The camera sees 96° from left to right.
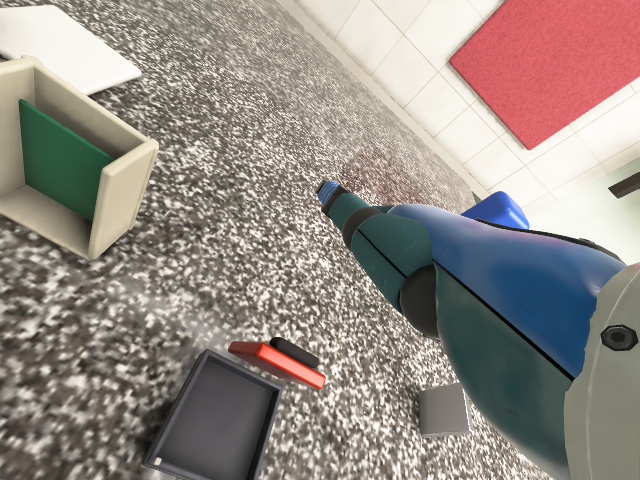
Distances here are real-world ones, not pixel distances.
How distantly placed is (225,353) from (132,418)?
9.0cm

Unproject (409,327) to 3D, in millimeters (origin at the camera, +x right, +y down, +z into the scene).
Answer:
(159, 155, 510)

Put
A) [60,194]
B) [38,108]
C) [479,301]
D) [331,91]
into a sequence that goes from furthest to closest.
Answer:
1. [331,91]
2. [60,194]
3. [38,108]
4. [479,301]

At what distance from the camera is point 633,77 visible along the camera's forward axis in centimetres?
112.8

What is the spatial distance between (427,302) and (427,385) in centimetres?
45.8

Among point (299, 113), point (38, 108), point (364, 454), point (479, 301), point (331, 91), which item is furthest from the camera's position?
point (331, 91)

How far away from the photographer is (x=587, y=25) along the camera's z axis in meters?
1.059

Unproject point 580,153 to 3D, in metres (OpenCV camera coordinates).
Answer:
(1.242, -0.412, 1.369)

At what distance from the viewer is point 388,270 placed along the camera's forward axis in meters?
0.092

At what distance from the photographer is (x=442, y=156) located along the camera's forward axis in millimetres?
1482

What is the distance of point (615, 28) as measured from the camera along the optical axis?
1.049 metres

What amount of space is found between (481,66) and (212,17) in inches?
42.76

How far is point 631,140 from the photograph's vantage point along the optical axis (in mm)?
1293

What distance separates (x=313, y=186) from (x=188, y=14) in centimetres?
47.3

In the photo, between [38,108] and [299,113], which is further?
[299,113]

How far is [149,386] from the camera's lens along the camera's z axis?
247 mm

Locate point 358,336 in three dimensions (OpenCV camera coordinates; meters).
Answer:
(0.057, 0.143, 0.424)

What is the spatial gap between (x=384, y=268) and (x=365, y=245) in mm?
15

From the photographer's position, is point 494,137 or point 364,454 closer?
point 364,454

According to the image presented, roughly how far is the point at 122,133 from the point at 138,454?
0.247 m

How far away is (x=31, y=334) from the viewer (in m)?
0.220

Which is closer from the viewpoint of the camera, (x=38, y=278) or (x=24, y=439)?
(x=24, y=439)

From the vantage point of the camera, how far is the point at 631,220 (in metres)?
1.565
